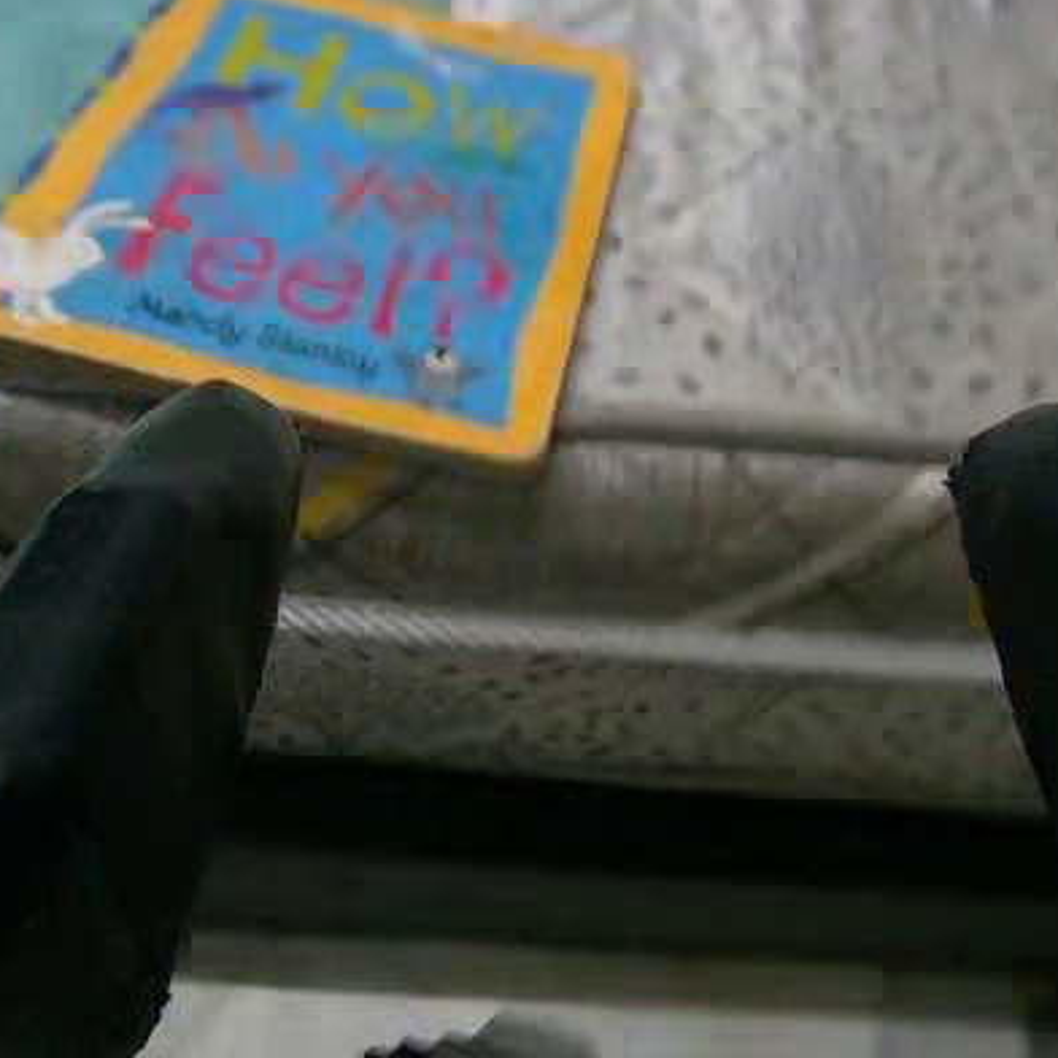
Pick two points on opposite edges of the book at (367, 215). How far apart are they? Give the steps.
Physical span ≈ 17.1 cm
Opposite edges: (57, 140), (590, 270)
Apparent span = √((590 − 57)² + (270 − 140)²) = 549 px
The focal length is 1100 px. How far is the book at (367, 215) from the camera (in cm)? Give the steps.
Distance from the camera = focal length × physical span / apparent span = 1100 × 17.1 / 549 = 34.3 cm
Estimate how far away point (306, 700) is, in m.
0.384
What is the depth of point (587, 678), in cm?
35.3
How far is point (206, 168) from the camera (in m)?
0.344
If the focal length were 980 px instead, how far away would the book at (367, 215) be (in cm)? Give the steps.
Distance from the camera = focal length × physical span / apparent span = 980 × 17.1 / 549 = 30.5 cm
